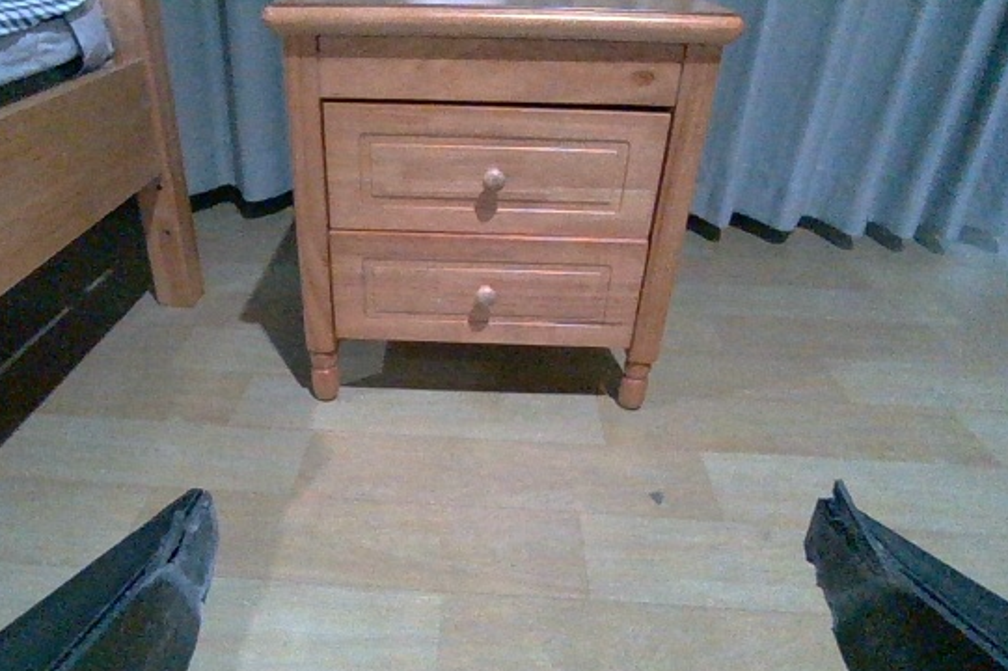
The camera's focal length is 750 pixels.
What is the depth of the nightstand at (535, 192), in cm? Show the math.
Actual span ≈ 42.8 cm
Opposite edges: (294, 186), (691, 196)
Span in pixels = √((691 - 294)² + (196 - 186)²) = 397 px
Distance = focal length × actual span / span in pixels = 750 × 42.8 / 397 = 80.9 cm
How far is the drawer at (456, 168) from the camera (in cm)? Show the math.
Actual span ≈ 35.8 cm
Opposite edges: (327, 165), (660, 174)
Span in pixels = √((660 - 327)² + (174 - 165)²) = 333 px
Distance = focal length × actual span / span in pixels = 750 × 35.8 / 333 = 80.6 cm
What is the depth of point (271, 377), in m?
1.046
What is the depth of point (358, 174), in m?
0.805
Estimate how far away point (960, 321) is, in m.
1.203
